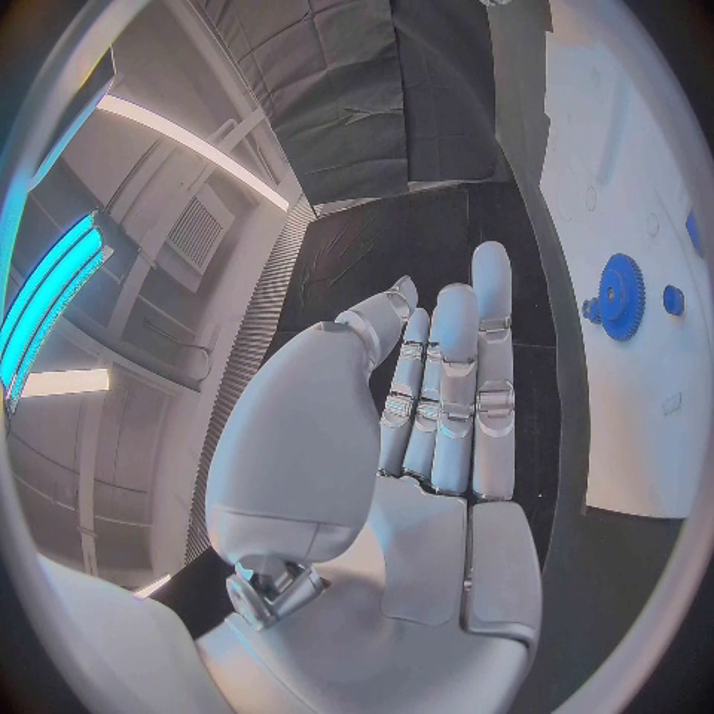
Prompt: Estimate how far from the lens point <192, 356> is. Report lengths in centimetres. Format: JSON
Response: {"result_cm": 124}

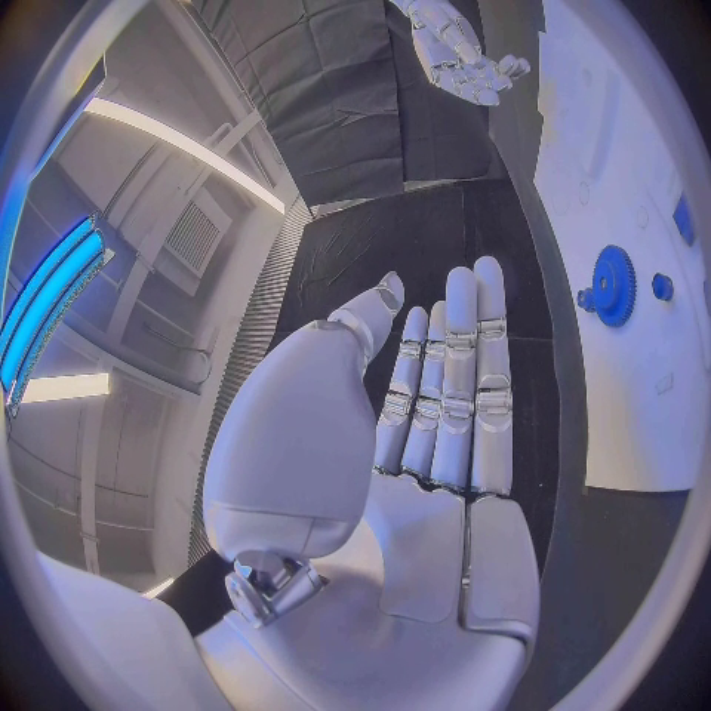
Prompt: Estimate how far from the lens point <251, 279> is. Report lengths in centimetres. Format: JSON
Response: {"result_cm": 139}

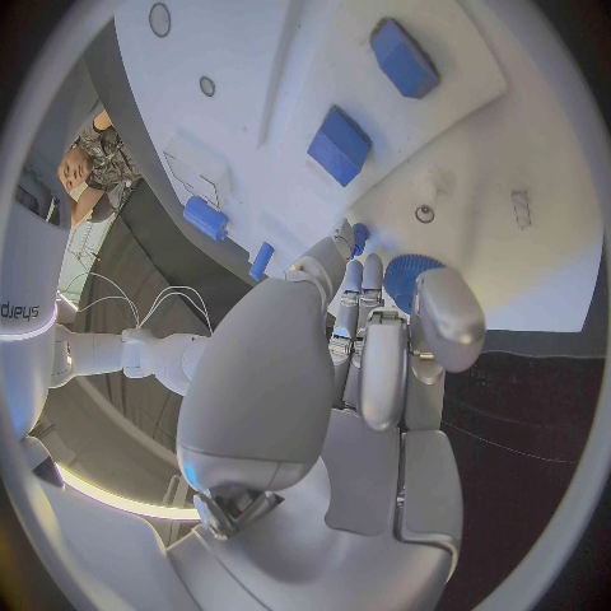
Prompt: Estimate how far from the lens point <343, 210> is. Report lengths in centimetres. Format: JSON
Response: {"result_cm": 11}

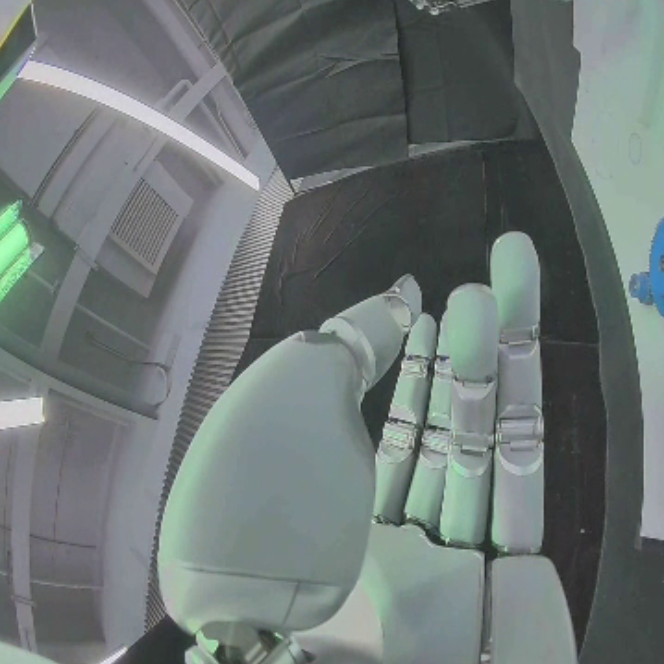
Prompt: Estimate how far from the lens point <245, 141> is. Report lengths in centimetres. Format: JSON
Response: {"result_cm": 199}

